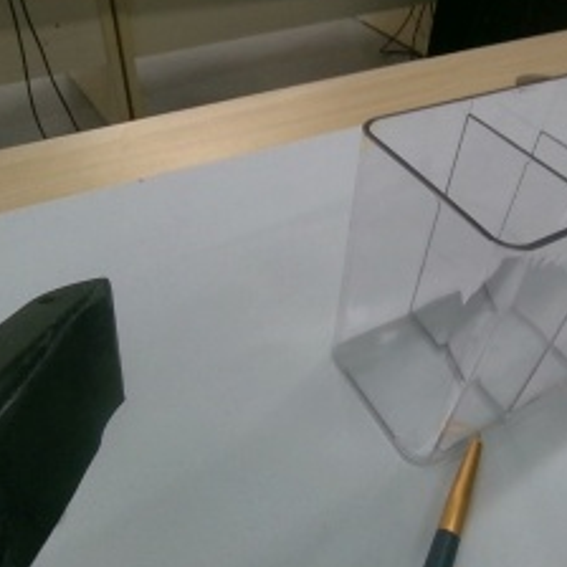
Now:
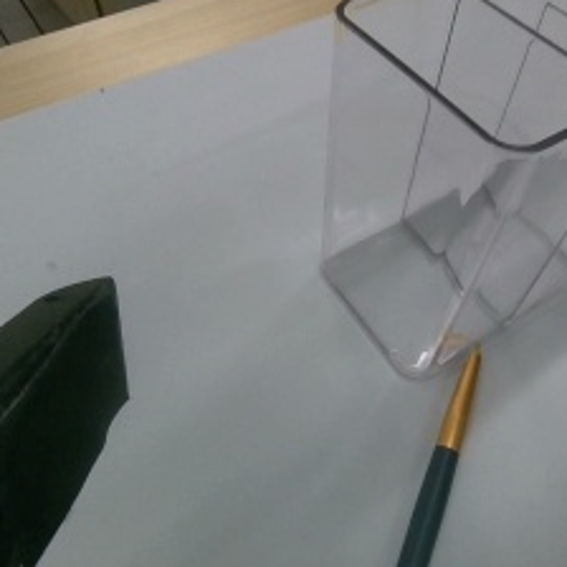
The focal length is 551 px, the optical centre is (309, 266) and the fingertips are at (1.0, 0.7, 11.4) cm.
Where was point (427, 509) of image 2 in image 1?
out of view
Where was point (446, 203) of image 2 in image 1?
[450, 301]
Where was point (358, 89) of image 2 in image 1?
[377, 193]
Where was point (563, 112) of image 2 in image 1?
[554, 222]
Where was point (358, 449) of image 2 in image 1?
[361, 528]
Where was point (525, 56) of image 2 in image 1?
[522, 174]
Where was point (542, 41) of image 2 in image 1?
[537, 163]
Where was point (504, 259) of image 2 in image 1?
[502, 352]
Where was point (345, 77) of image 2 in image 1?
[367, 182]
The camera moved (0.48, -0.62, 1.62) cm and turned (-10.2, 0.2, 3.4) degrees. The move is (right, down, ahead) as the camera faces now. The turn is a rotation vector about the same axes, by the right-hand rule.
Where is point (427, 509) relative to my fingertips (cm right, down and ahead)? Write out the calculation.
In image 1: out of view, so can't triangulate
Estimated depth ≈ 15.3 cm
Right of the camera = (x - centre x) * depth / focal length = (427 - 309) * 15.3 / 551 = 3.3 cm
Down from the camera = (y - centre y) * depth / focal length = (509 - 266) * 15.3 / 551 = 6.7 cm
From the fingertips = (right, down, depth) - fingertips = (3.3, 6.7, 15.3) - (1.0, 0.7, 11.4) = (2.3, 6.0, 3.9) cm
Would closing now pinch that exact spot? no
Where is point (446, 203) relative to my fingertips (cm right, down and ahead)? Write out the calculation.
In image 1: (450, 301)
Lens distortion: small
With the camera's turn undone = (450, 301) rotated by (10.2, -0.2, -3.4) degrees = (448, 194)
Parallax in y = 194 - 203 = -9 px, too small to triangulate
Estimated depth ≈ 11.9 cm
Right of the camera = (x - centre x) * depth / focal length = (446 - 309) * 11.9 / 551 = 3.0 cm
Down from the camera = (y - centre y) * depth / focal length = (203 - 266) * 11.9 / 551 = -1.4 cm
From the fingertips = (right, down, depth) - fingertips = (3.0, -1.4, 11.9) - (1.0, 0.7, 11.4) = (2.0, -2.1, 0.5) cm
Would closing now pinch that exact spot? no
